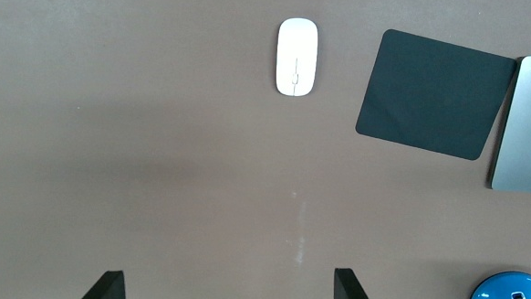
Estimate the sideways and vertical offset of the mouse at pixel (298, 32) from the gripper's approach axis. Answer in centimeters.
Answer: In the tool frame, pointing the fingers straight at the mouse at pixel (298, 32) calls for a shift of 7.5 cm right and 18.9 cm up.
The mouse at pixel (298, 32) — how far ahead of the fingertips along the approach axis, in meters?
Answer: The mouse at pixel (298, 32) is 0.366 m ahead.
